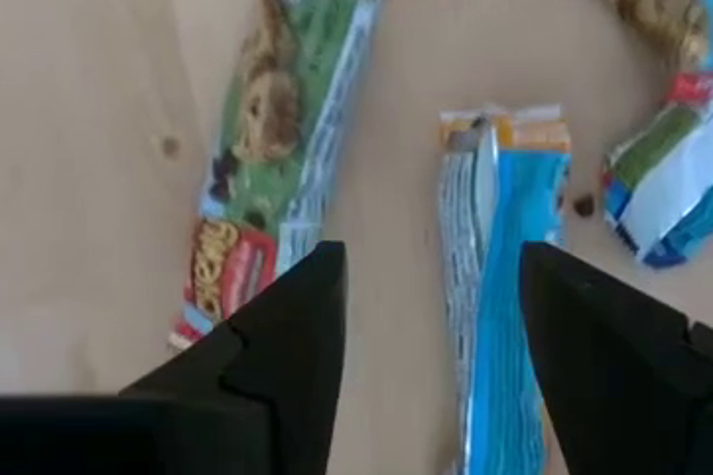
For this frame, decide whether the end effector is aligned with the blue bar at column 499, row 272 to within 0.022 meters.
nope
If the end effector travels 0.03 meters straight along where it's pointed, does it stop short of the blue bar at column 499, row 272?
yep
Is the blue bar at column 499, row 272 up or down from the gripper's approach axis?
down
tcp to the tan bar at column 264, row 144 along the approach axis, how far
0.081 meters
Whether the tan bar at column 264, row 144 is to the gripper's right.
nope
